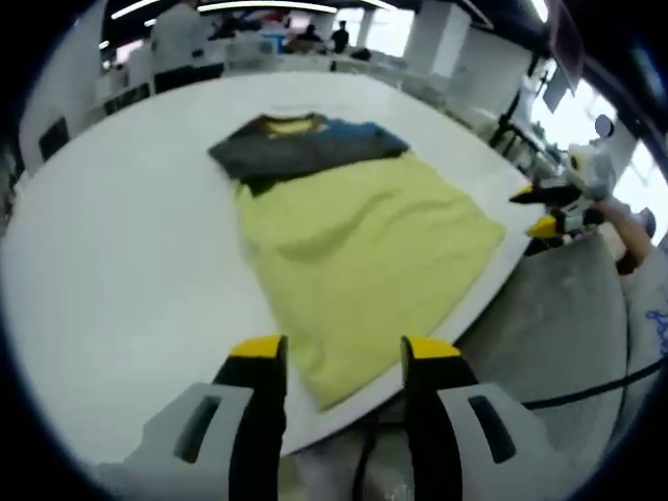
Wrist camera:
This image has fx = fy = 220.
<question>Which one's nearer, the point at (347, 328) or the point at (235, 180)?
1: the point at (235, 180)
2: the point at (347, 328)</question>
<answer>2</answer>
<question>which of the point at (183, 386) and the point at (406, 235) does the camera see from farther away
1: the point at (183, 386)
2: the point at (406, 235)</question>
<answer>2</answer>
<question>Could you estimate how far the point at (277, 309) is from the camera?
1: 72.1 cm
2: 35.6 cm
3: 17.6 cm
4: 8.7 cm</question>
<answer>3</answer>
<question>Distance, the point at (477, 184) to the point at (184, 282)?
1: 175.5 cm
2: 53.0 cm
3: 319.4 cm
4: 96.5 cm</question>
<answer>2</answer>
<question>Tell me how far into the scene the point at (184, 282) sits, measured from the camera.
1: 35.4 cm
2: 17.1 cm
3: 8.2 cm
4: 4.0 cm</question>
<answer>2</answer>
